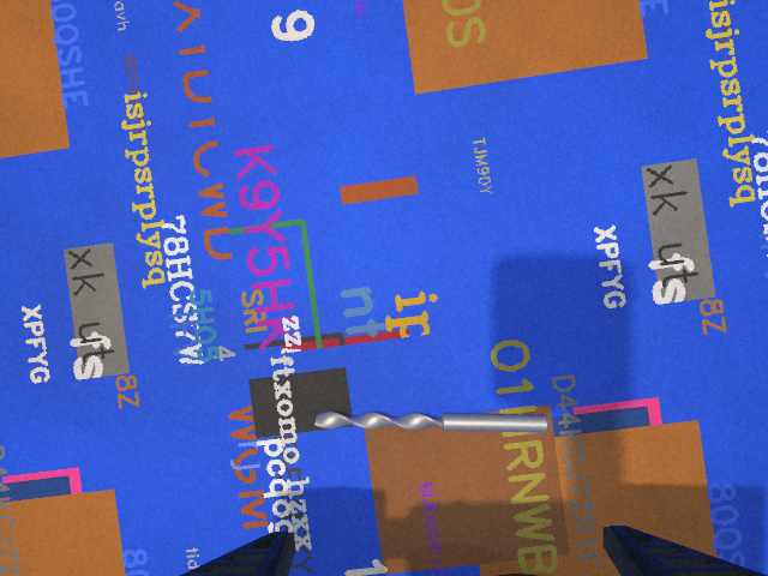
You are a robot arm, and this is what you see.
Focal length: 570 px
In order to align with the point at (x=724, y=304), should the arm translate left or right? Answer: The point at (x=724, y=304)? right.
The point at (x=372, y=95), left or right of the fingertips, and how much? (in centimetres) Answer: I'd say 1.9 centimeters to the left.
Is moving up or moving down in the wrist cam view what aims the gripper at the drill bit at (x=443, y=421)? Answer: Up, as the camera sees it.
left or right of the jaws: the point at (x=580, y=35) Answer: From what I can see, right.
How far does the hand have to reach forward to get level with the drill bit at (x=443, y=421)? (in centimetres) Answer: 3.7 centimeters from the fingertips.
